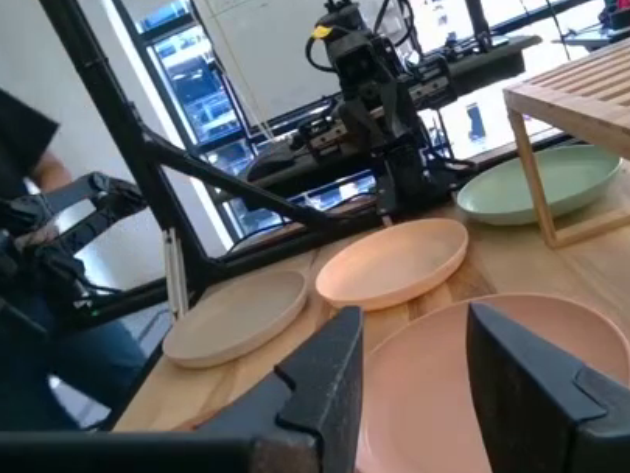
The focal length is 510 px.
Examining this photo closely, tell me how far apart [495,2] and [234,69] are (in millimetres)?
1689

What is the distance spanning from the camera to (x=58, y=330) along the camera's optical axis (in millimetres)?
867

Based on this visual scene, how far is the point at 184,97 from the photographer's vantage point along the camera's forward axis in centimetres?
359.3

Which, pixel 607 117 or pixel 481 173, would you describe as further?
pixel 481 173

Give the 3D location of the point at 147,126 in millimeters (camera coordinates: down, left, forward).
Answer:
(-161, 244, 768)

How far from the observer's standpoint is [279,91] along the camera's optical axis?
330.4cm

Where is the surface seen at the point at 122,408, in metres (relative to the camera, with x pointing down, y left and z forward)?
(0.183, 0.203, 0.556)

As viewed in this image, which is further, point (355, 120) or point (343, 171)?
point (343, 171)

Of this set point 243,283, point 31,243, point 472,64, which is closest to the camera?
point 243,283

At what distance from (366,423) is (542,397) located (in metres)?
0.32

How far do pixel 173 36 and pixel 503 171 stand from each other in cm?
329.3

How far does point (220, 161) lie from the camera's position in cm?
369.6

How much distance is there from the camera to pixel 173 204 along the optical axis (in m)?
0.78

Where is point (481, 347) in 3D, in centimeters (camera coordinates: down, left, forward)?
(2.0, -3.0, 8.8)

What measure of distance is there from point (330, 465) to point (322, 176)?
1.01 metres

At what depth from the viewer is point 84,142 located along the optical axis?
2.95 m

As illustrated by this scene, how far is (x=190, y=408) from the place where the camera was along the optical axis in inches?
19.61

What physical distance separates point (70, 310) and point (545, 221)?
742 mm

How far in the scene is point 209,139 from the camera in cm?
366.1

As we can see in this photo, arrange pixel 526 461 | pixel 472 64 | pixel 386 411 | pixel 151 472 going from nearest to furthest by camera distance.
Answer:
1. pixel 151 472
2. pixel 526 461
3. pixel 386 411
4. pixel 472 64

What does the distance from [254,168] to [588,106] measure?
0.93m

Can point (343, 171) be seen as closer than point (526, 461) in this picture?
No

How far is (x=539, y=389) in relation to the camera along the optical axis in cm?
6.6
